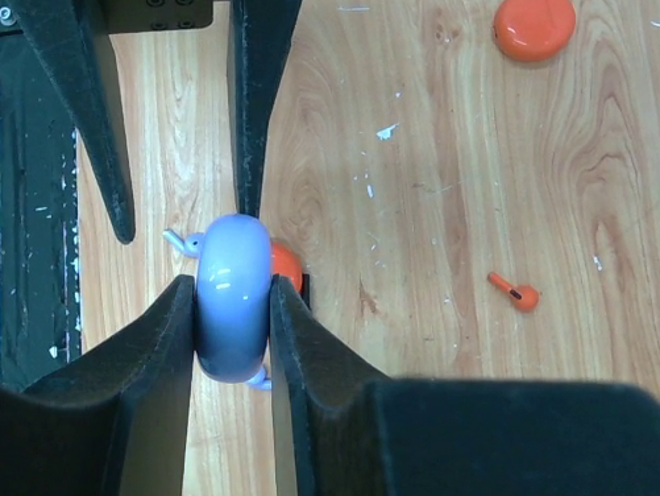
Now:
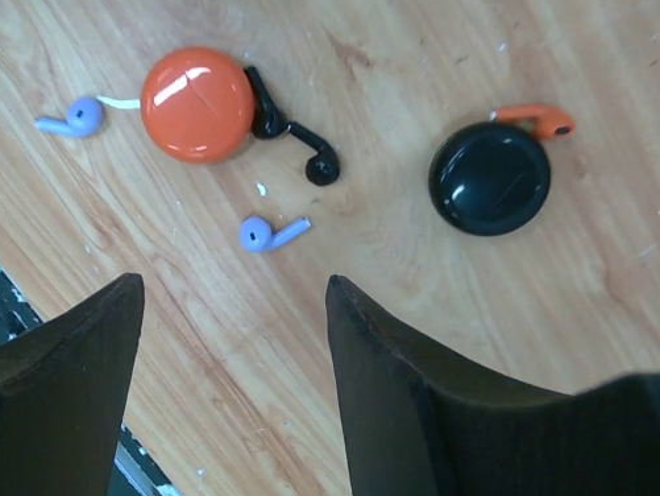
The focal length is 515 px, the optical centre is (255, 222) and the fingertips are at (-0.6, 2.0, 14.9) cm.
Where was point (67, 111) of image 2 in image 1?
[188, 237]
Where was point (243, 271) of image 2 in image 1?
[231, 392]
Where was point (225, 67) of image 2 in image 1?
[292, 265]
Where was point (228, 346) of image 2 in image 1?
[191, 439]
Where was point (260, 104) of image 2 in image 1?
[300, 297]
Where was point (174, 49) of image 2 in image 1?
[269, 238]
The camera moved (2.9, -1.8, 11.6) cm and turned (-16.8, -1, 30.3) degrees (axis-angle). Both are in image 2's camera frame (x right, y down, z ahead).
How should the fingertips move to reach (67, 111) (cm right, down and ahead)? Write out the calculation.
Same point in image 1: (188, 237)
Lens distortion: small
With the camera's turn undone = (188, 237) rotated by (16.8, 1, -30.3) degrees = (172, 121)
Shift in x = 172 - 67 = 105 px
Pixels from centre = 172 - 255 = -83 px
Depth = (focal length * move right - pixels from centre * move ahead) / shift = (515 * 2.9 - (-83) * 11.6) / 105 = (1493.5 - (-962.8)) / 105 = 2456.3 / 105 = 23.4 cm
Right of the camera = (x - centre x) * depth / focal length = (67 - 255) * 23.4 / 515 = -8.5 cm
Down from the camera = (y - centre y) * depth / focal length = (111 - 222) * 23.4 / 515 = -5.0 cm
From the fingertips = (right, down, depth) - fingertips = (-8.5, -5.0, 23.4) - (-0.6, 2.0, 14.9) = (-7.9, -7.0, 8.5) cm
Is that point where the fingertips would close? no
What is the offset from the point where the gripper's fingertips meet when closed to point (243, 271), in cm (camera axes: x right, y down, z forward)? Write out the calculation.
Same point in image 1: (231, 392)
Lens distortion: small
With the camera's turn undone = (231, 392) rotated by (16.8, 1, -30.3) degrees = (287, 229)
Shift in x = 287 - 243 = 44 px
Pixels from centre = 287 - 255 = 32 px
Depth = (focal length * move right - pixels from centre * move ahead) / shift = (515 * 2.9 - 32 * 11.6) / 44 = (1493.5 - 371.2) / 44 = 1122.3 / 44 = 25.5 cm
Right of the camera = (x - centre x) * depth / focal length = (243 - 255) * 25.5 / 515 = -0.6 cm
Down from the camera = (y - centre y) * depth / focal length = (271 - 222) * 25.5 / 515 = 2.4 cm
From the fingertips = (right, down, depth) - fingertips = (-0.6, 2.4, 25.5) - (-0.6, 2.0, 14.9) = (0.0, 0.4, 10.6) cm
Is that point where the fingertips would close? no
